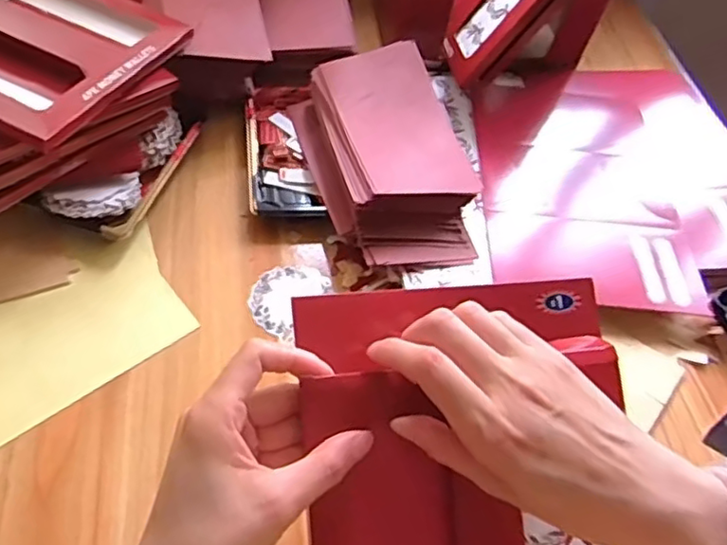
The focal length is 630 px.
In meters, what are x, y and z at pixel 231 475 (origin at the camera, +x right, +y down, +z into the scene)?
(-0.064, 0.096, 0.295)

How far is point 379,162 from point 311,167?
7.3 cm

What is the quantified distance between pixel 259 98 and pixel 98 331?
28.6cm

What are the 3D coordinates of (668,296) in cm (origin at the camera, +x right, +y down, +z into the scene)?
(24.3, 1.9, 54.0)

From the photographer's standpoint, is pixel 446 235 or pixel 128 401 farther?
pixel 446 235

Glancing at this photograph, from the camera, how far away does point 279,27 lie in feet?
2.214

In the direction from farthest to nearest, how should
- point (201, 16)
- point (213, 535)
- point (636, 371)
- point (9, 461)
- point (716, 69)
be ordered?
point (716, 69)
point (201, 16)
point (636, 371)
point (9, 461)
point (213, 535)

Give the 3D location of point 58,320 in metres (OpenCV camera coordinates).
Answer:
(-0.233, 0.037, 0.456)

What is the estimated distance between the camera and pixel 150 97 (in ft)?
1.620

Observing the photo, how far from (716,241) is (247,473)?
1.618 ft

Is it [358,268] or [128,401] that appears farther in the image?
[358,268]

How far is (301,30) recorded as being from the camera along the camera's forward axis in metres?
0.662

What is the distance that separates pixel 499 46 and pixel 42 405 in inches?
18.95

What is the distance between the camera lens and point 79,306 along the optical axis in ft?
1.528

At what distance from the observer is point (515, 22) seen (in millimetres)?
566

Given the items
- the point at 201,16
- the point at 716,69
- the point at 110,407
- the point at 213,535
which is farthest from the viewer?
the point at 716,69

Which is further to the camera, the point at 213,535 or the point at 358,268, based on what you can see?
the point at 358,268

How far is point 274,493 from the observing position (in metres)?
0.297

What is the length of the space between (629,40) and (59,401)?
0.726 metres

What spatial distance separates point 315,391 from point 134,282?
225 mm

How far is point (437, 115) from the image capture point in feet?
1.833

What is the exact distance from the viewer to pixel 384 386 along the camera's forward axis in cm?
34.1

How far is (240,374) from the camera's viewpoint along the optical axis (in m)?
0.311
